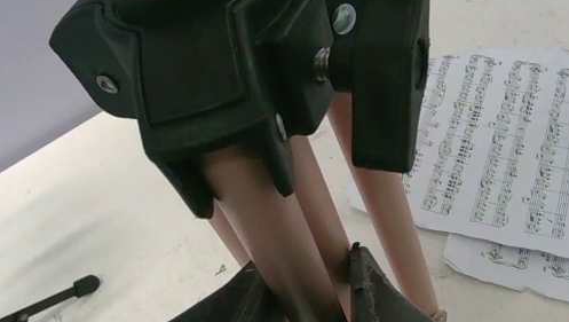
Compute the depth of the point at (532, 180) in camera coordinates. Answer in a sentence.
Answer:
The point at (532, 180) sits 39.1 cm from the camera.
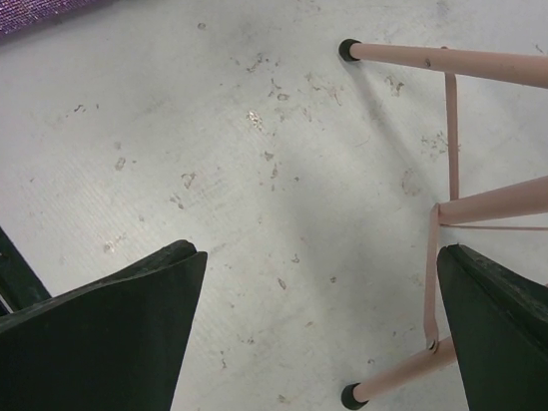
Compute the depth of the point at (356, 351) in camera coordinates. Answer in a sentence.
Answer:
The point at (356, 351) sits 37.3 cm from the camera.
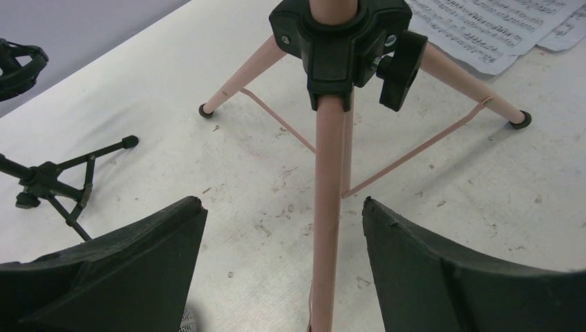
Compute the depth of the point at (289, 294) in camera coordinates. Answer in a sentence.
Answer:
The point at (289, 294) sits 31.4 cm from the camera.
